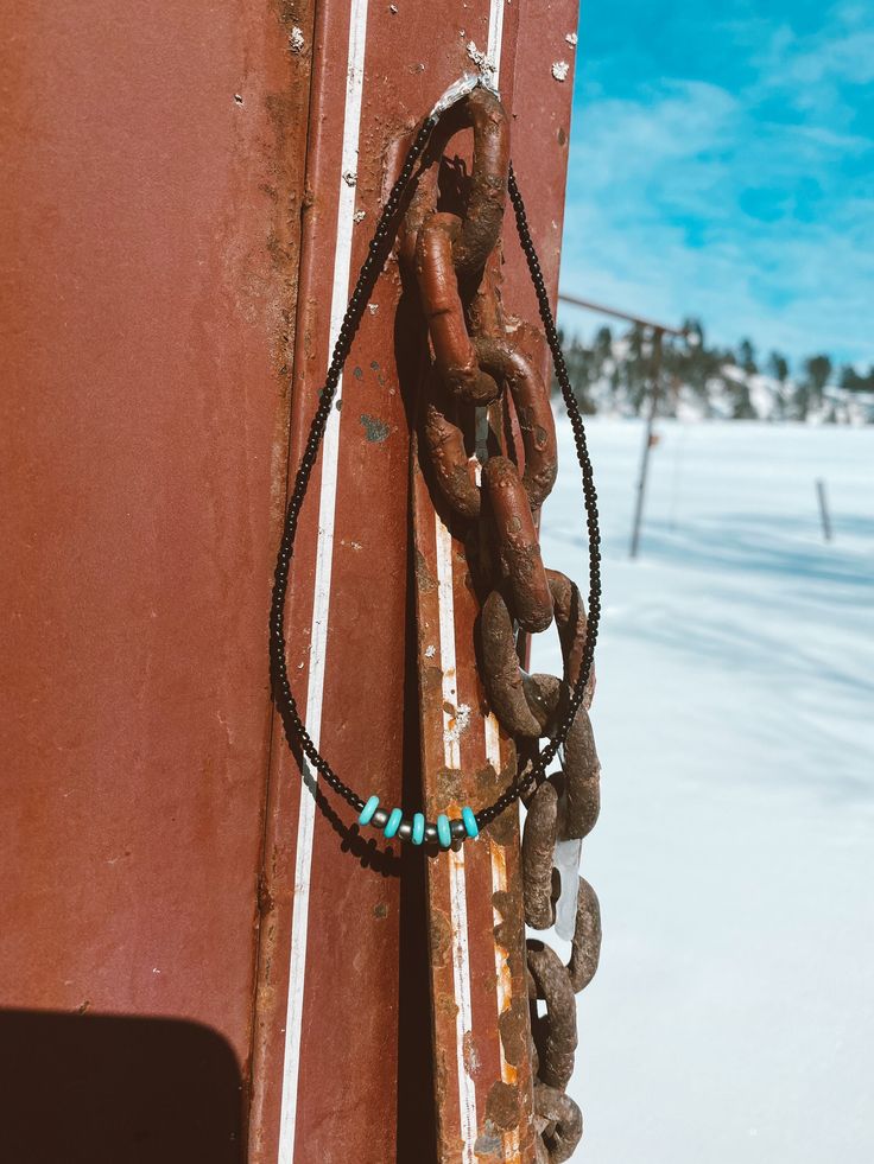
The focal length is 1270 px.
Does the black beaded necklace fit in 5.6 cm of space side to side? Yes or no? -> No.
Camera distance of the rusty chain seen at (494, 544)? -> Around 32.4 cm.
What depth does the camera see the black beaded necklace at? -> Around 31.9 cm.
